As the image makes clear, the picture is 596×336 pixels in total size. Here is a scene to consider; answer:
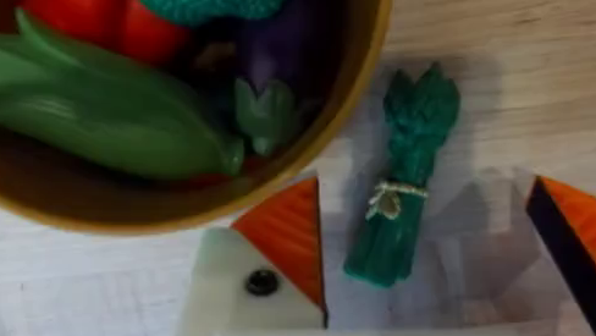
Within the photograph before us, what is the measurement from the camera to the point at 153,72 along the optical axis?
0.492ft

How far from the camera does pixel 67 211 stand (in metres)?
0.122

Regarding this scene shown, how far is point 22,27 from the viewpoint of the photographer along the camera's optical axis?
13.8cm

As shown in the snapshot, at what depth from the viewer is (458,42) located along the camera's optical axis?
21.0cm

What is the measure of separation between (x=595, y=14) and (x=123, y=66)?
0.212m

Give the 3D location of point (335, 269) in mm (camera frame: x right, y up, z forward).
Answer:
(18, -49, 215)

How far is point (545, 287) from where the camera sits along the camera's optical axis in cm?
21.2

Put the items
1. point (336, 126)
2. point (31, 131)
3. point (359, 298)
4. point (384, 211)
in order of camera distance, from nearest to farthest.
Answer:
point (336, 126), point (31, 131), point (384, 211), point (359, 298)

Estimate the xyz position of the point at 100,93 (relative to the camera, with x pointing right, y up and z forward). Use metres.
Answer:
(-0.060, 0.023, 0.140)

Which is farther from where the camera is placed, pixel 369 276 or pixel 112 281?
pixel 112 281

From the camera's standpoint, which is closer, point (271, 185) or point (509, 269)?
point (271, 185)

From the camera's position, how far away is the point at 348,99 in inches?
4.52

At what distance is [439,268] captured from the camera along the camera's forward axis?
0.214 meters

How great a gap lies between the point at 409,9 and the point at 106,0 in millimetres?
132

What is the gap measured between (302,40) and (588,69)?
150 mm

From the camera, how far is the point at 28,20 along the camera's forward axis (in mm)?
138

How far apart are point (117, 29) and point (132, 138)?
4.3 centimetres

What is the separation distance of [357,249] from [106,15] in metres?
0.136

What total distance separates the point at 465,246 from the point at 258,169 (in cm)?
11.9

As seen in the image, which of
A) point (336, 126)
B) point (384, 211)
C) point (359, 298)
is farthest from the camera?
point (359, 298)

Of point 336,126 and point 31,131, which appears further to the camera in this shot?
point 31,131

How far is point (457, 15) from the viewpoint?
0.687 ft

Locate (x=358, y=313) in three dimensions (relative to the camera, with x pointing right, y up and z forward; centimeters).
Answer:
(3.0, -7.1, 21.6)
